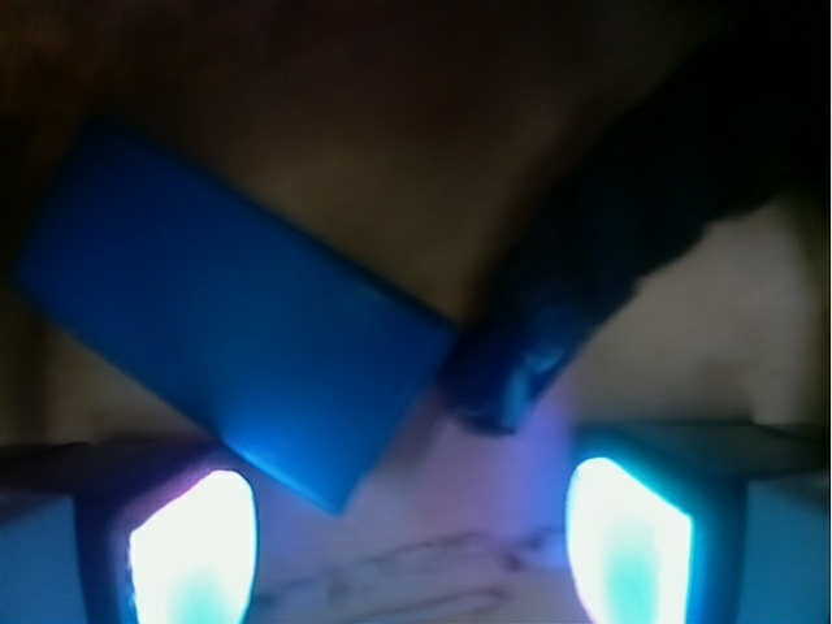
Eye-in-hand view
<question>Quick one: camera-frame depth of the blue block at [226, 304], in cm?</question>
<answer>7.1</answer>
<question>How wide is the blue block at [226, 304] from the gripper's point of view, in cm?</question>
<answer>3.7</answer>
